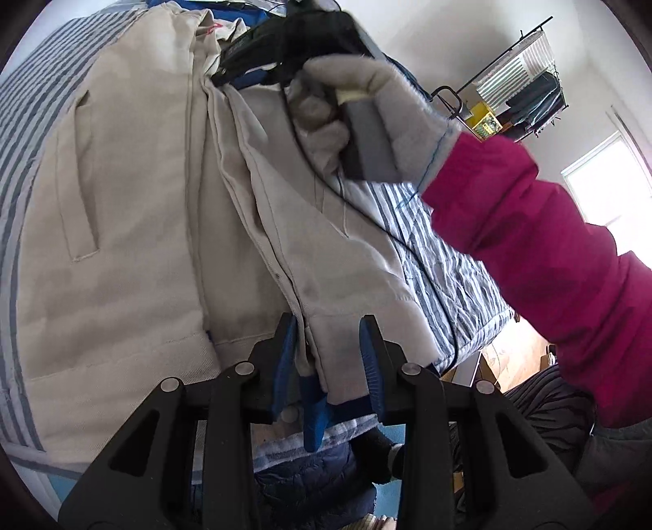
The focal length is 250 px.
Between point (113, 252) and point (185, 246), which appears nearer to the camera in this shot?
point (113, 252)

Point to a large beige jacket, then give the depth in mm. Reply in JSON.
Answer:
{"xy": [135, 228], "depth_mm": 119}

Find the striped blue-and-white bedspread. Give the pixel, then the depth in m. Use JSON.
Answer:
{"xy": [440, 252], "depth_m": 0.331}

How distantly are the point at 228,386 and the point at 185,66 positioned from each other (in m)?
0.319

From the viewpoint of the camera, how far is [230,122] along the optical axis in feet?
0.590

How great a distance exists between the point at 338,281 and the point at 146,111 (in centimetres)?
21.5

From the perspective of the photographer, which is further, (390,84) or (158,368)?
(390,84)

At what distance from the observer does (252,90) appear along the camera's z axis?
0.216m

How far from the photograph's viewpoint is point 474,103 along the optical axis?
1598 millimetres

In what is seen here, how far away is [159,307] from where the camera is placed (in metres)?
0.115

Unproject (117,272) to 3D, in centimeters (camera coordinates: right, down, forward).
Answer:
(-11.7, 0.8, 10.5)

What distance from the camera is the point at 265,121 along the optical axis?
0.211m

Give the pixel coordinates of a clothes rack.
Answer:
(526, 81)

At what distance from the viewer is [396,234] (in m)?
0.283

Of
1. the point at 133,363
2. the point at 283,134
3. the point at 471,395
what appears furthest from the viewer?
the point at 283,134

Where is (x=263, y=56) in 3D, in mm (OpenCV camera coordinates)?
(-51, -168, 151)

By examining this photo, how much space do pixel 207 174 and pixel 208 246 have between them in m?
0.061

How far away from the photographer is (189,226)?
0.148 metres

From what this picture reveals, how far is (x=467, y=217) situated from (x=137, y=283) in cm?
21.8

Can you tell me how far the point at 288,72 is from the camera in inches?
6.33
